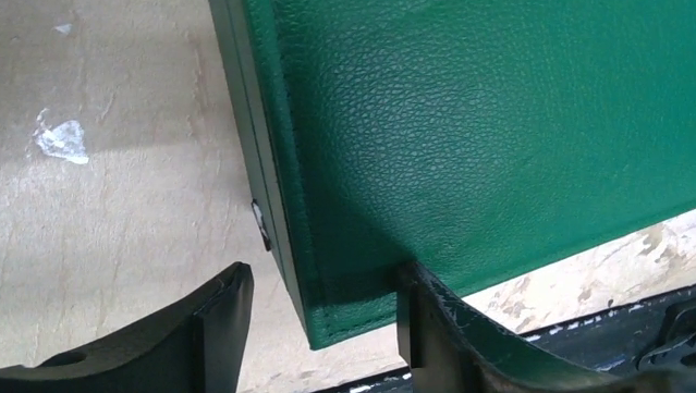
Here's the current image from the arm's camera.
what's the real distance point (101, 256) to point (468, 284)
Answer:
Straight line: 0.155 m.
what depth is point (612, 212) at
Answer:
It's about 0.171 m away.
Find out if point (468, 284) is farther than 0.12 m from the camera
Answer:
yes
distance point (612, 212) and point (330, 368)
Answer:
~0.193 m
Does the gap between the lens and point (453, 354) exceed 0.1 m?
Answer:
no
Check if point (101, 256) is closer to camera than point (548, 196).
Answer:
no
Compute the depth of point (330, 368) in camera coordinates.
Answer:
Approximately 0.293 m.
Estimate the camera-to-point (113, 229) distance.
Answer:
0.200 m from the camera.
